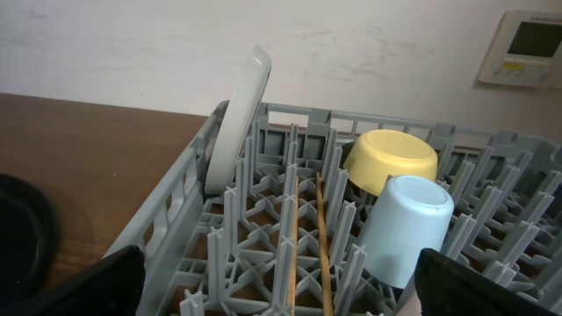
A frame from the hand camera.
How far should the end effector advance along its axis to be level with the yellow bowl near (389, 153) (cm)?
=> 23.5 centimetres
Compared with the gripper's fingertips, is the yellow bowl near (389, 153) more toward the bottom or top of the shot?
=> top
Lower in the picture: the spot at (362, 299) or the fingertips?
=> the spot at (362, 299)
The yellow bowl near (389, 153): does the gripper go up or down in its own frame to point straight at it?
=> down
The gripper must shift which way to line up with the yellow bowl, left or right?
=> right
